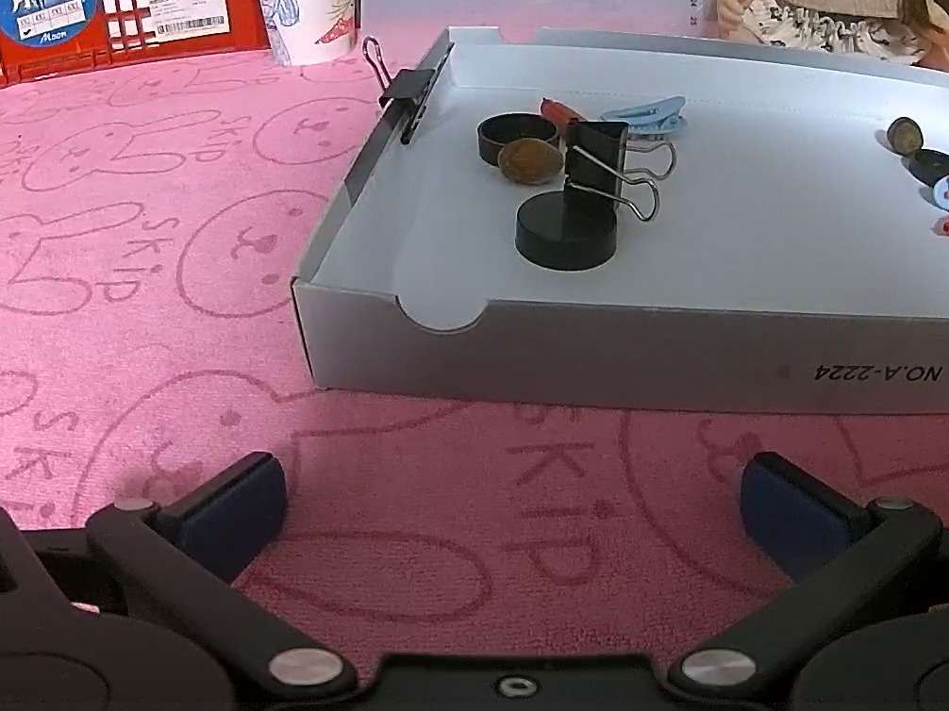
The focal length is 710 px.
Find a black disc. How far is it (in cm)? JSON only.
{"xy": [555, 233], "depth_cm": 22.3}
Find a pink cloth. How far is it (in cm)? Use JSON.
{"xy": [57, 322], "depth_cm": 20.4}
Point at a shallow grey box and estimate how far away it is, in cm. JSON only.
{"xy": [795, 275], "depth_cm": 22.5}
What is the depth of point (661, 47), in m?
0.338
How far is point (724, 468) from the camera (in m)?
0.162
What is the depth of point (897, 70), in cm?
33.0
